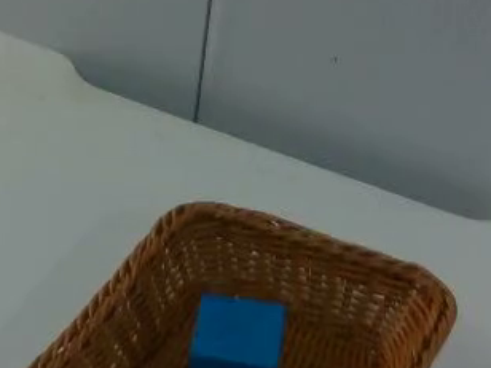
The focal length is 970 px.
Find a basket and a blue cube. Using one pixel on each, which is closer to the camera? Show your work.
Basket: pixel (370, 317), depth ~ 61.6 cm
Blue cube: pixel (239, 330), depth ~ 55.5 cm
Depths: 55.5 < 61.6
Closer: blue cube
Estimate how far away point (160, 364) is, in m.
0.605
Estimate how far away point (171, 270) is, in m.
0.632
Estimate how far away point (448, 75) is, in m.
0.709
